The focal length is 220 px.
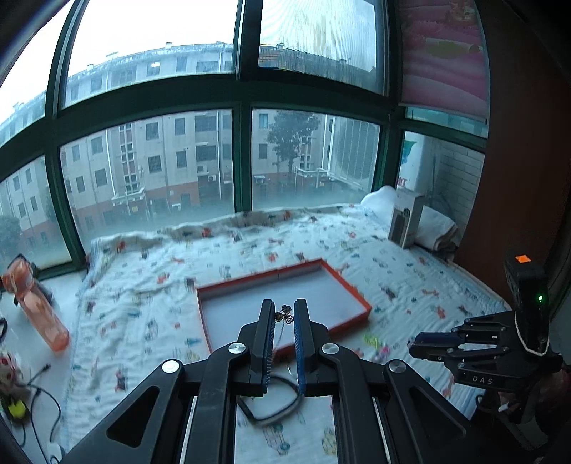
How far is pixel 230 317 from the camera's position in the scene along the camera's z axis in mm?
395

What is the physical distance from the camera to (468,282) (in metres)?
0.47

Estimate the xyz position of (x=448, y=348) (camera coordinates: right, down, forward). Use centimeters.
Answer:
(16.1, 9.9, 15.5)

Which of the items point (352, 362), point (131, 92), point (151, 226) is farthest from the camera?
point (151, 226)

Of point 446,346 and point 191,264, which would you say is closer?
point 446,346

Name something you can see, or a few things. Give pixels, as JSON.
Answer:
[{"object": "thin chain necklace", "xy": [284, 317]}]

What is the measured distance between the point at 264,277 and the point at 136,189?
0.46 meters

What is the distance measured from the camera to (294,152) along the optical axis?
690 mm

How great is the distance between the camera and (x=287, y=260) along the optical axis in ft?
1.85

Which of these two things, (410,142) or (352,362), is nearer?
(352,362)

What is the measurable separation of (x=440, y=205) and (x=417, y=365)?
115.5 centimetres

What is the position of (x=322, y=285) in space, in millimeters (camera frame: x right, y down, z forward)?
(81, 83, 485)

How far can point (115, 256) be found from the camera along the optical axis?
49.9 cm

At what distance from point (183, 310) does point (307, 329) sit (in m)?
0.39

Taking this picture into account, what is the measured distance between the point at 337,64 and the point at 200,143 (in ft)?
1.74

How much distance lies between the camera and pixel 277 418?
235 mm

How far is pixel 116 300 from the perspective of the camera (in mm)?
385

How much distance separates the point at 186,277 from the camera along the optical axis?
0.48m
